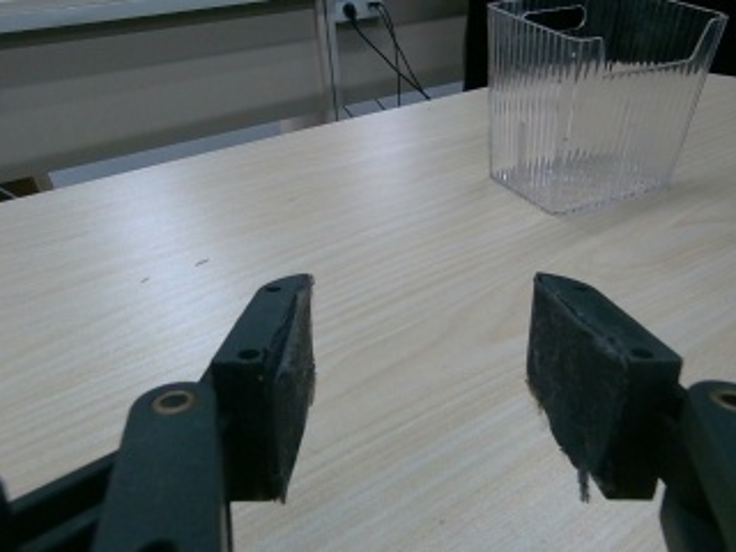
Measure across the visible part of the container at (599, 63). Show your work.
True size: about 12.2 cm
Edges: (491, 106), (693, 106)
Size in pixels = 693 - 491 = 202 px
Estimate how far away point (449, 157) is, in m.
0.412
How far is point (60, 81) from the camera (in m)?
1.212
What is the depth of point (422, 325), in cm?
23.6
